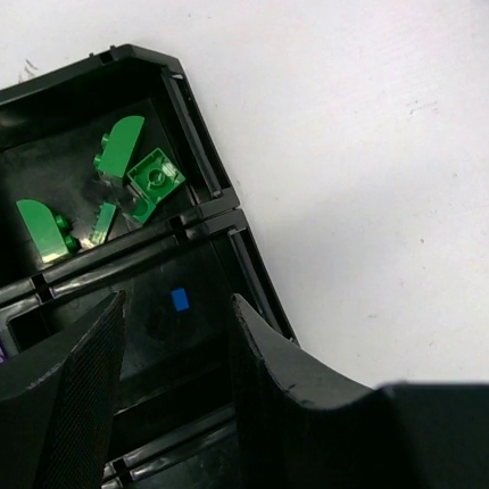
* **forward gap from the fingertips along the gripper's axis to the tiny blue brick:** 11 cm
